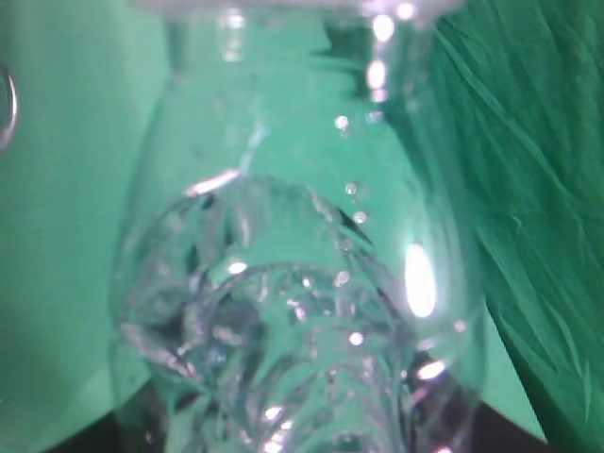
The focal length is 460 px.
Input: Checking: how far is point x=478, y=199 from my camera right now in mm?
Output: approx. 422 millimeters
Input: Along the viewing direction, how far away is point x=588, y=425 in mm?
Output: approx. 379 millimeters
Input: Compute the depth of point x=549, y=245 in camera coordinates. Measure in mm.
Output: approx. 390 millimeters
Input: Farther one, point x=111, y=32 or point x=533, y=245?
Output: point x=533, y=245
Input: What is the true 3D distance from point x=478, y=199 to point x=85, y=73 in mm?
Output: approx. 330 millimeters
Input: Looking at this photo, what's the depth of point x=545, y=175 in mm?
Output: approx. 384 millimeters
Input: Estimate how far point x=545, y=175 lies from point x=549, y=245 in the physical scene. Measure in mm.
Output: approx. 59 millimeters
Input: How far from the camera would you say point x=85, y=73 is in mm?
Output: approx. 262 millimeters
